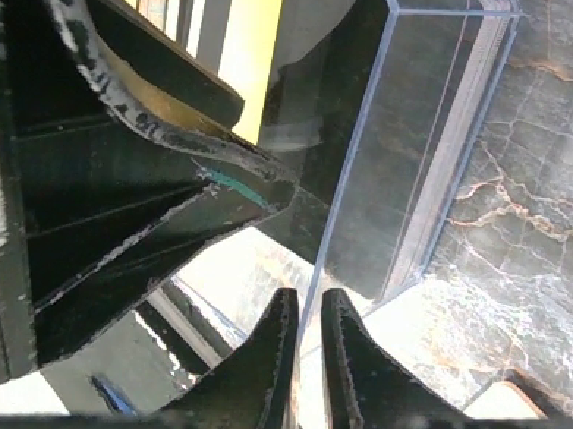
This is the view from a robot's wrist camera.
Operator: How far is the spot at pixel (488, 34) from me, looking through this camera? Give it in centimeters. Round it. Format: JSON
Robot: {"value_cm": 15}
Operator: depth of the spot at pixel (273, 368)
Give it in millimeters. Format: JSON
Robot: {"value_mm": 94}
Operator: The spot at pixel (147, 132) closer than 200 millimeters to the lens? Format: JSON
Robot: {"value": true}
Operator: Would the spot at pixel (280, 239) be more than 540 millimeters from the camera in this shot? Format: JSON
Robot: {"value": false}
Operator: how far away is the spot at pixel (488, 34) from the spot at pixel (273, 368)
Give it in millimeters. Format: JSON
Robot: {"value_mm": 103}
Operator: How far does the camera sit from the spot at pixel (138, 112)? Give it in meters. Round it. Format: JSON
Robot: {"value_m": 0.10}
